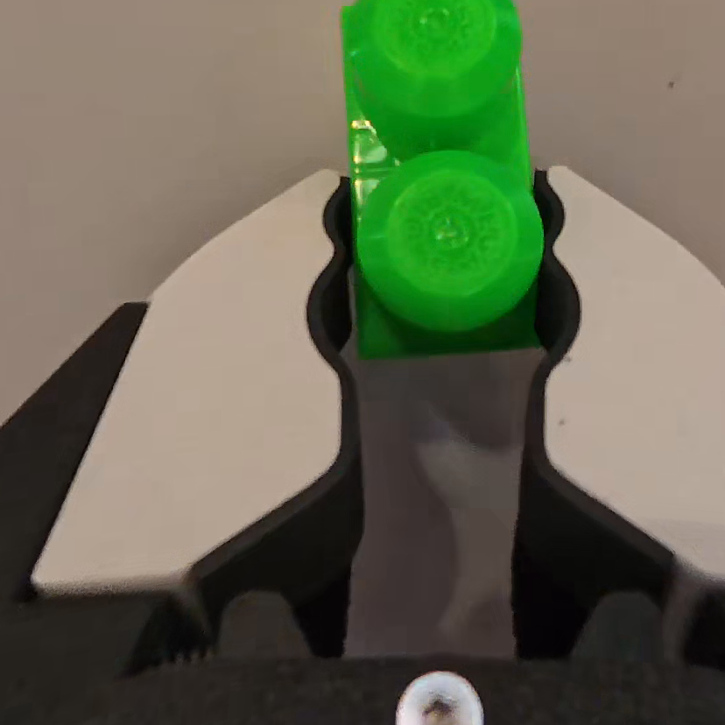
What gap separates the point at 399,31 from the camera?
3.81 inches

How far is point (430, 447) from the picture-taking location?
0.166 meters

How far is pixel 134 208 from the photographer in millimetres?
171

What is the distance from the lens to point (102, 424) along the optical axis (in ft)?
0.272

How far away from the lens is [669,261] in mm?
95

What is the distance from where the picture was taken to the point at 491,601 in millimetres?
166
